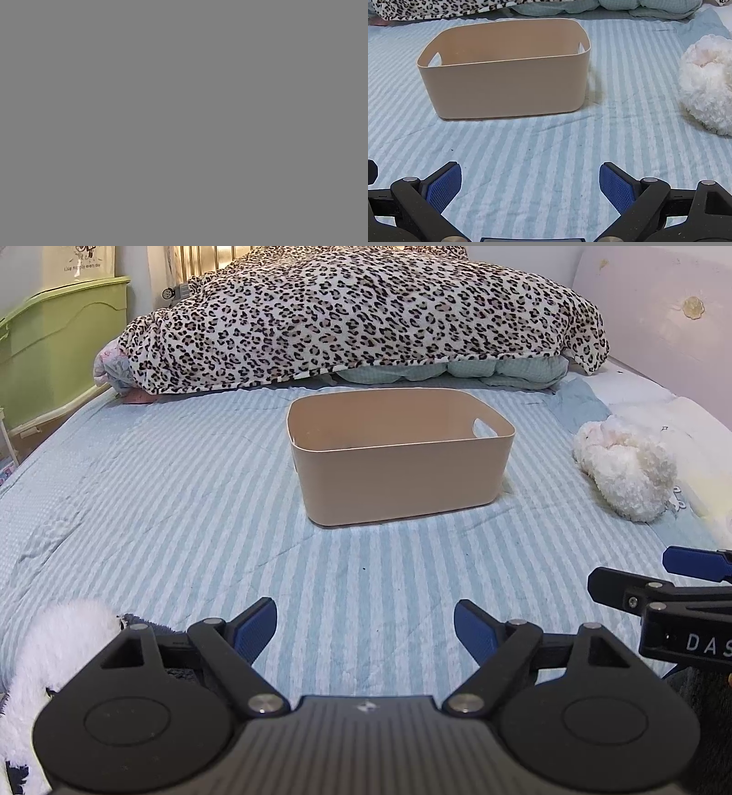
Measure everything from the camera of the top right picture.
The true width of the beige bin @ (504, 76) is 270 mm.
The distance between the camera and the bed @ (536, 147) comes out to 397 mm.
From the lens, the beige bin @ (504, 76) is about 402 mm away.
